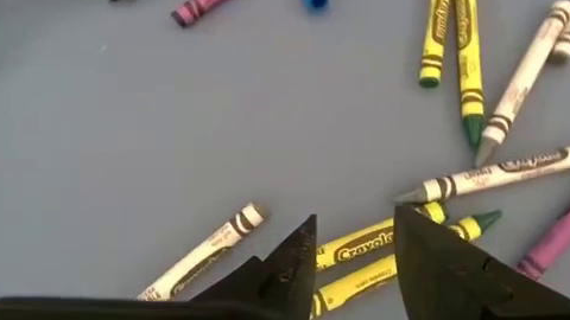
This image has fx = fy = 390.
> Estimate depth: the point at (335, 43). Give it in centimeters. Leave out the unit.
17.6
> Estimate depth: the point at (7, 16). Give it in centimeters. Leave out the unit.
19.5
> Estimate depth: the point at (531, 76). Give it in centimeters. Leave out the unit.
15.7
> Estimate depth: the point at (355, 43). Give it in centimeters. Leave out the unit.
17.6
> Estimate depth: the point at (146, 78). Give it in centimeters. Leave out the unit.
18.0
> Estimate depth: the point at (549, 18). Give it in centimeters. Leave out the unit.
16.5
